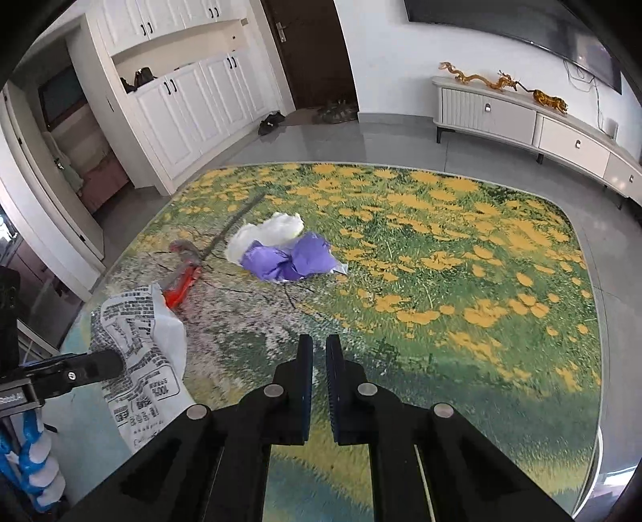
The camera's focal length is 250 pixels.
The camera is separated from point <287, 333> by 17 centimetres.
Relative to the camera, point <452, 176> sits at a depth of 24 centimetres.
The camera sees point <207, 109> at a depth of 159 centimetres.
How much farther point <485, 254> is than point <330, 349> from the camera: 6 centimetres.
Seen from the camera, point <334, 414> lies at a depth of 7 centimetres.
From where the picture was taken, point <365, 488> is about 10 centimetres away.
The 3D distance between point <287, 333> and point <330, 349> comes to 7 centimetres.
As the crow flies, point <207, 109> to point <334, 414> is 233 centimetres.
